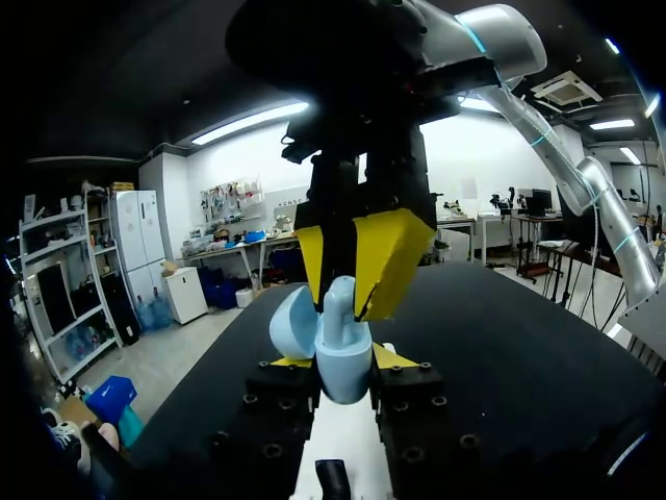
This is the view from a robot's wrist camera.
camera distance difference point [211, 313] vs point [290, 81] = 2.261 metres
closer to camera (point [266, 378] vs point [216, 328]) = point [266, 378]
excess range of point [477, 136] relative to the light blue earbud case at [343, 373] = 2.525 metres
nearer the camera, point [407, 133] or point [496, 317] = point [407, 133]
